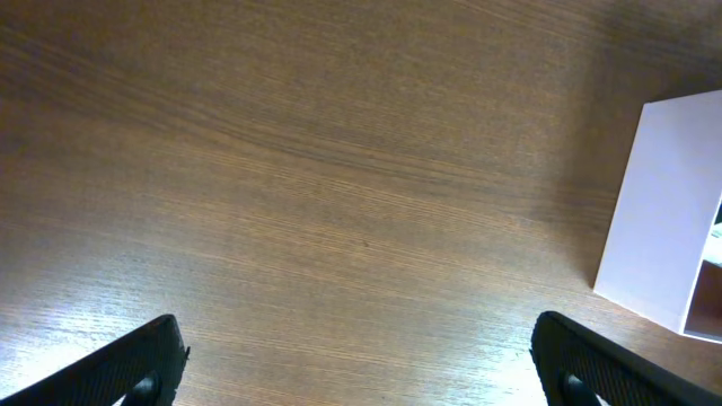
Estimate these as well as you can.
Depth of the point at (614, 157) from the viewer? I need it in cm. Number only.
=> 35.3
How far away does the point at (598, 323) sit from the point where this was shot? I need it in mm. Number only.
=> 371
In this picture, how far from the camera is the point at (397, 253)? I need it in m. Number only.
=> 0.346
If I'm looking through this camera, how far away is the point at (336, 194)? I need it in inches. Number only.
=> 13.2
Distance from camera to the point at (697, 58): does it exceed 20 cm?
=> yes
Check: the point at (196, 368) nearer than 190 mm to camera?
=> no
